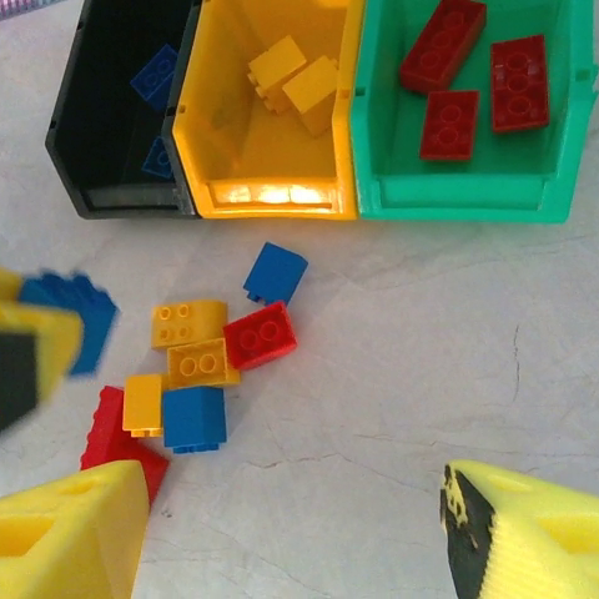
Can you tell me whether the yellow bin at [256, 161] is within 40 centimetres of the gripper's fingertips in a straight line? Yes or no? Yes
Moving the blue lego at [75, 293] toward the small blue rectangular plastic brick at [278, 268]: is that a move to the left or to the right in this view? Right
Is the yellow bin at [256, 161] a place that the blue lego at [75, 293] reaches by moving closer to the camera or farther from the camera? Farther
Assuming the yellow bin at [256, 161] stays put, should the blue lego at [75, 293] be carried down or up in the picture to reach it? Up
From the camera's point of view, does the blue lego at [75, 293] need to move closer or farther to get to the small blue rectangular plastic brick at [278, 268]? Farther
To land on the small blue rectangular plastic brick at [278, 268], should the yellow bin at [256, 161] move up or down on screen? Down
